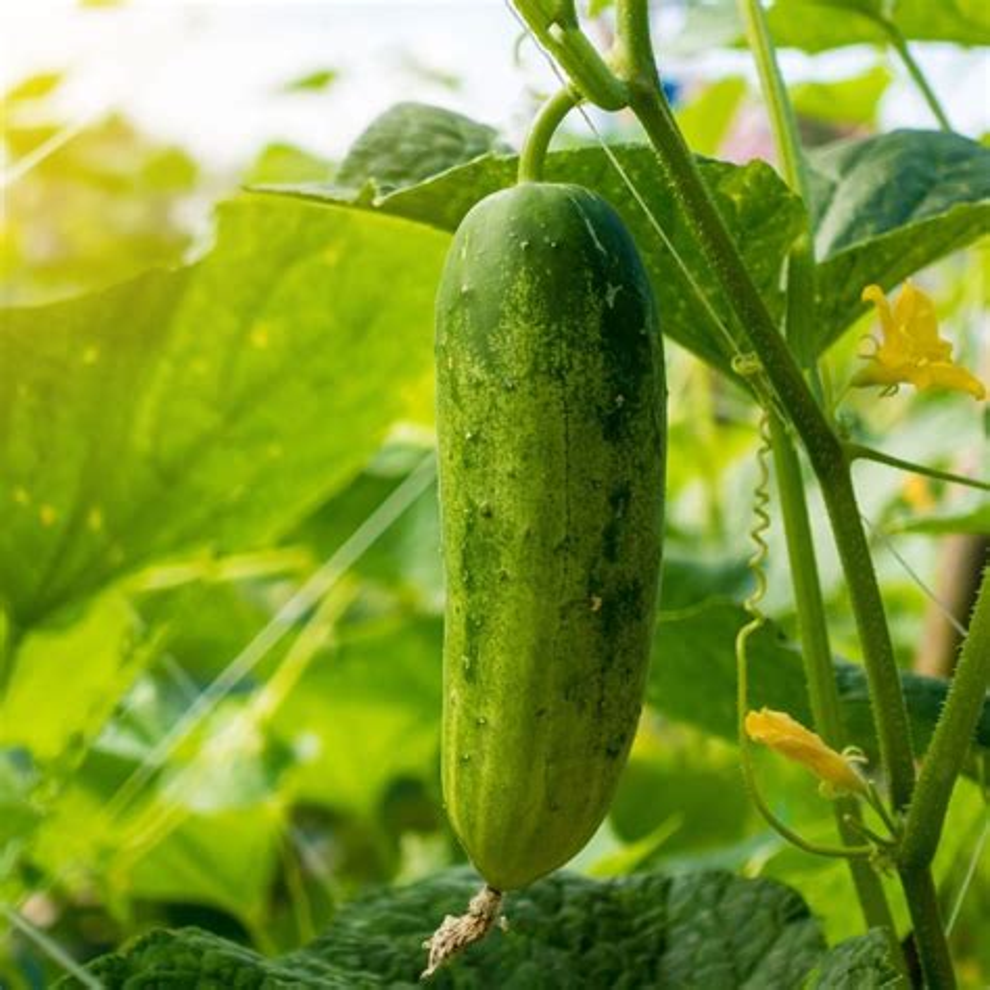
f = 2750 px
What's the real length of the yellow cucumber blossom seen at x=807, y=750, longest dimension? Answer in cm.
~3.0 centimeters.

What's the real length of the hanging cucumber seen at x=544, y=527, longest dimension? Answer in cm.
~15.1 centimeters.

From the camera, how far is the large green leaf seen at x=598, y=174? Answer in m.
~0.648 meters.

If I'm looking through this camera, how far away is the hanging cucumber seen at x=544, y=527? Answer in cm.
~54.2 centimeters.

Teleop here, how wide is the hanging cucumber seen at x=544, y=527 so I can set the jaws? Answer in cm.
~4.3 centimeters.

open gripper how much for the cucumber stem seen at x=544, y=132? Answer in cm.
~0.5 centimeters.

